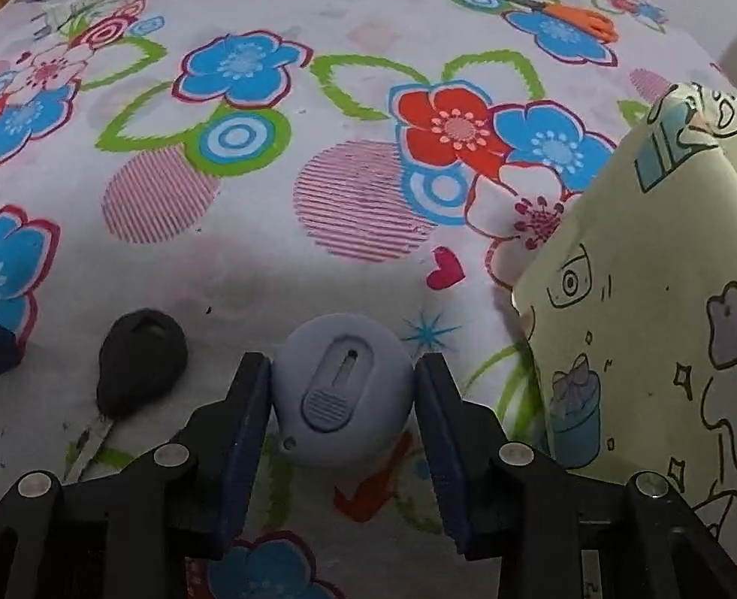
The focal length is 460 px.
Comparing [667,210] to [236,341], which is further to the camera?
[236,341]

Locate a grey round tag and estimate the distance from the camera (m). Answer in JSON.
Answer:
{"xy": [342, 397], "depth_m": 0.115}

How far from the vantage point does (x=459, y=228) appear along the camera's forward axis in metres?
0.173

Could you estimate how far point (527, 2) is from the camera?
0.945 ft

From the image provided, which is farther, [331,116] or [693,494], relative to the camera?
[331,116]

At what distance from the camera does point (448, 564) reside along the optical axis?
0.378 ft

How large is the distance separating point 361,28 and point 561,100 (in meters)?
0.129

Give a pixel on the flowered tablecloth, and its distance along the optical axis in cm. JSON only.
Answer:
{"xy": [225, 246], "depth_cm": 16.4}

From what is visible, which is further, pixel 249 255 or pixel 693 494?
pixel 249 255

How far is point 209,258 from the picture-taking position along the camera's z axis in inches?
6.35

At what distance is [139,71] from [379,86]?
14.3 centimetres

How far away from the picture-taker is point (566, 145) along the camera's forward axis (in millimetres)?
203

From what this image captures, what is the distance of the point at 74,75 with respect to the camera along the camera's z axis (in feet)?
0.732

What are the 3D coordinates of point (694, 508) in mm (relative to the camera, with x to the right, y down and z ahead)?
(60, 40, 64)

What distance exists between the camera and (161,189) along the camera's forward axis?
17.7cm

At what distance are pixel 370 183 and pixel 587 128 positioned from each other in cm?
12.6

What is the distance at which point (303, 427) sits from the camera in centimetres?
11.3

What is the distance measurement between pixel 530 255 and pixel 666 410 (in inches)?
4.05

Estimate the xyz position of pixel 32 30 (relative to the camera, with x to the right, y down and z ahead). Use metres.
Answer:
(-0.285, -0.221, 0.265)
